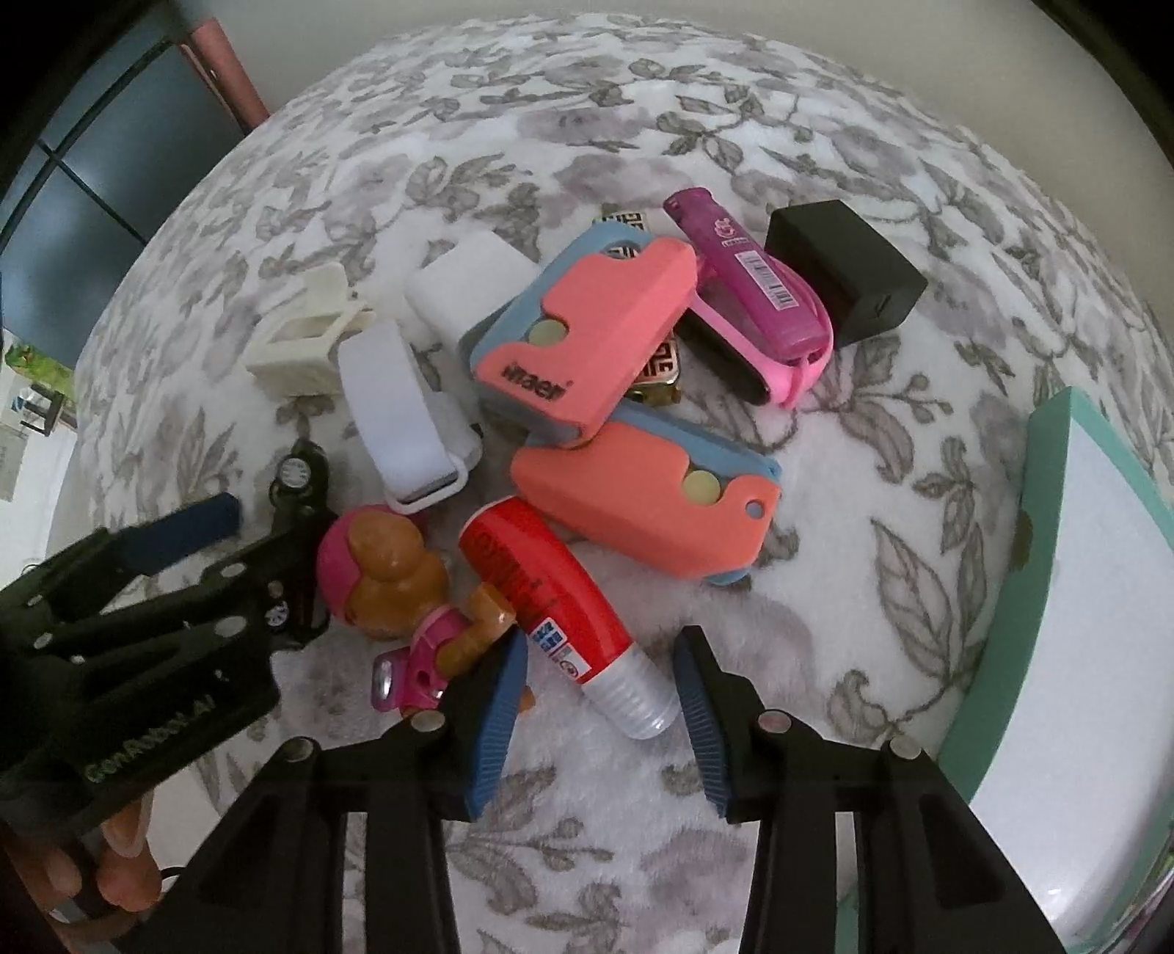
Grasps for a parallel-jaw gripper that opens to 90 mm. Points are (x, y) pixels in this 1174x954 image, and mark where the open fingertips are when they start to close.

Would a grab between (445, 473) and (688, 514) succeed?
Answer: No

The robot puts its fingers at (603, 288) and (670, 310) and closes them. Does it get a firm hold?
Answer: No

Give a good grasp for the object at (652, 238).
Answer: [[485, 441], [718, 307]]

